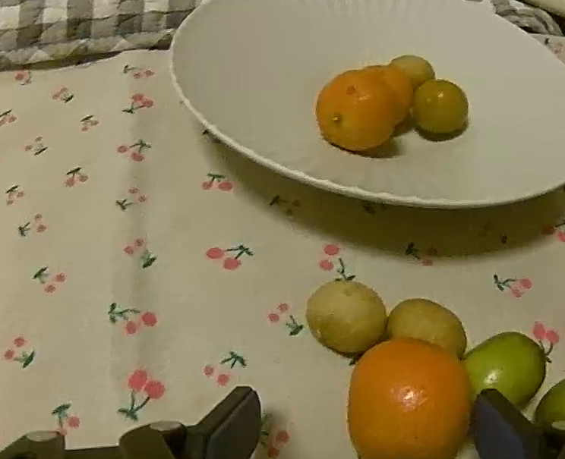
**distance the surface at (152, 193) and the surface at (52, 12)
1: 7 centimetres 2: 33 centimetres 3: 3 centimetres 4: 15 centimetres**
4

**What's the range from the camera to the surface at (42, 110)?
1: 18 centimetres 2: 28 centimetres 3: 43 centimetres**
2

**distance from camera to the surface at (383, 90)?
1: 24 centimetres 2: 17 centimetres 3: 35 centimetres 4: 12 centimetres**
1

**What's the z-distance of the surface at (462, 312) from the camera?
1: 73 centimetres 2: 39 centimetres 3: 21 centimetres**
3

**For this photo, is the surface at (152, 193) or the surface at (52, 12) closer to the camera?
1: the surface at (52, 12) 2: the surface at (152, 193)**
2

